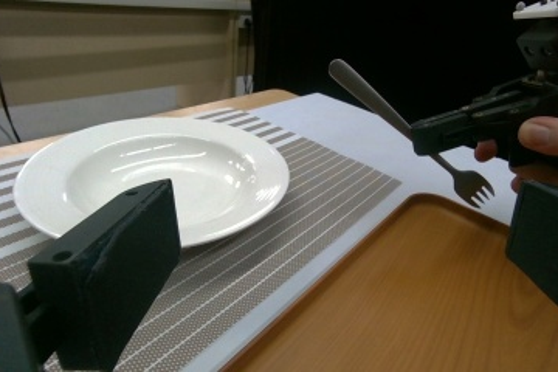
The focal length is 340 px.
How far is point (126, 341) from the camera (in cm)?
6.8
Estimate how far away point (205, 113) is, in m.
0.501
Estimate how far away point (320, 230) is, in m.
0.304
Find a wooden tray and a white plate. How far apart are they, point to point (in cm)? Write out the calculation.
Wooden tray: at (423, 304), depth ≈ 24.2 cm
White plate: at (225, 169), depth ≈ 34.6 cm
Gap across the image ≈ 19.7 cm
Depth gap = 34.6 - 24.2 = 10.4 cm
Distance = √(gap across the image² + depth gap²) = √(19.7² + 10.4²) = 22.3 cm
